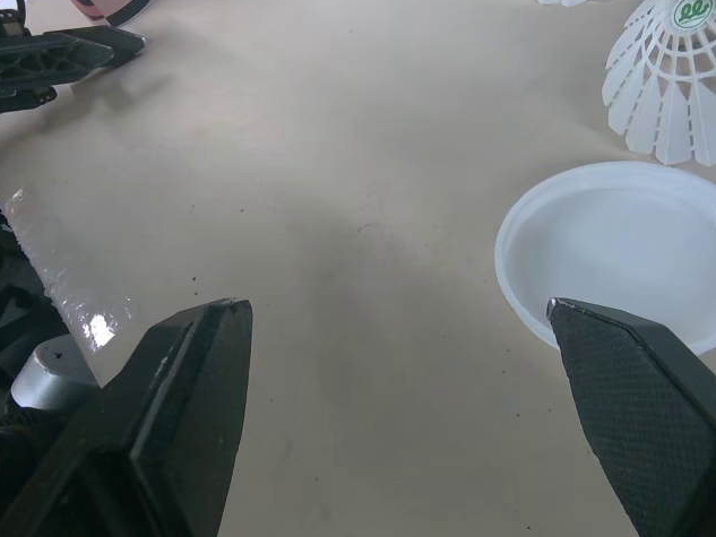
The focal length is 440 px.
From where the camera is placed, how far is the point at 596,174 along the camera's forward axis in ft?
0.455

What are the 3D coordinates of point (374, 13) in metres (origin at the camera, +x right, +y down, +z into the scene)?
(0.009, -0.140, 0.240)

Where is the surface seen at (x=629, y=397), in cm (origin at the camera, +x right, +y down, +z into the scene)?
(4.5, 2.1, 7.2)

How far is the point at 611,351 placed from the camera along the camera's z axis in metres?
0.077

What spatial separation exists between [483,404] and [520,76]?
5.15 inches

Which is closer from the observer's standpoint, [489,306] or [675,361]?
[675,361]

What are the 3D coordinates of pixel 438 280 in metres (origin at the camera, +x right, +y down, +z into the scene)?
(0.025, 0.004, 0.140)

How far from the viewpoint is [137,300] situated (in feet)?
0.607

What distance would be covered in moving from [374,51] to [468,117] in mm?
76

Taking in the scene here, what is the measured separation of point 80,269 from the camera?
21.1 centimetres

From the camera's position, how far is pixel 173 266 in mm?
187

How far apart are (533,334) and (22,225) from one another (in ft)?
0.925

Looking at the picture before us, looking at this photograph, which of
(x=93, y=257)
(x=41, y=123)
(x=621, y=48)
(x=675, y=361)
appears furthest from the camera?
(x=41, y=123)

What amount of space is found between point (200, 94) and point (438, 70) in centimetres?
14.6

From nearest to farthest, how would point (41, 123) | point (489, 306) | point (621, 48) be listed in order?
point (489, 306)
point (621, 48)
point (41, 123)

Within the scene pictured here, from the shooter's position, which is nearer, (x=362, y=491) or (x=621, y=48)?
(x=362, y=491)

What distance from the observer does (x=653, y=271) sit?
0.119m

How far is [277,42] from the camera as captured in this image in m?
0.263

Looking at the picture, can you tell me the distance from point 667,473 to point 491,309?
0.225ft

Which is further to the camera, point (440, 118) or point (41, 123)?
point (41, 123)

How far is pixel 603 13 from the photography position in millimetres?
175

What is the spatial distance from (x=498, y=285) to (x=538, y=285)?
1.2 centimetres

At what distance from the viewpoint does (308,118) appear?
0.689 feet
